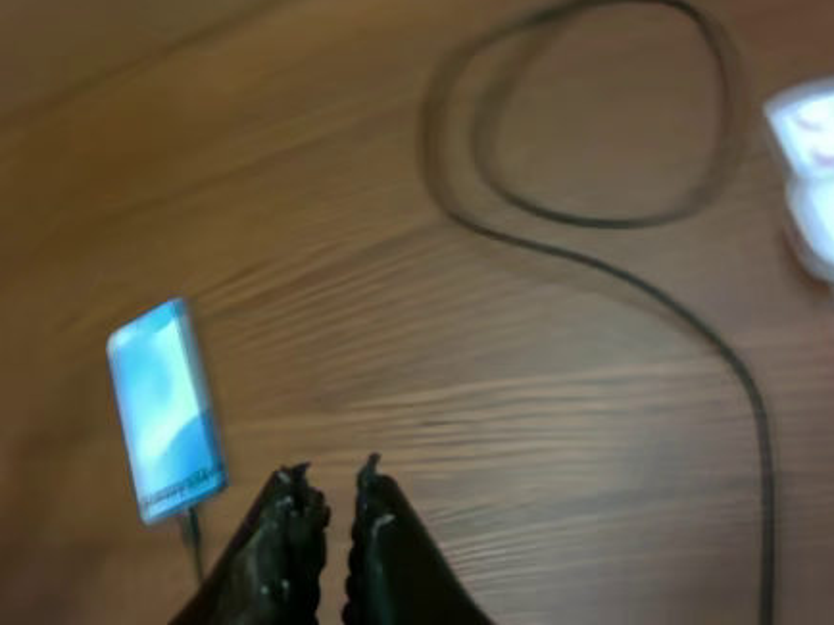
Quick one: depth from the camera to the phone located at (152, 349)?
The depth is 50.1 cm.

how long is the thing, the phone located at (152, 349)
15.6 cm or so.

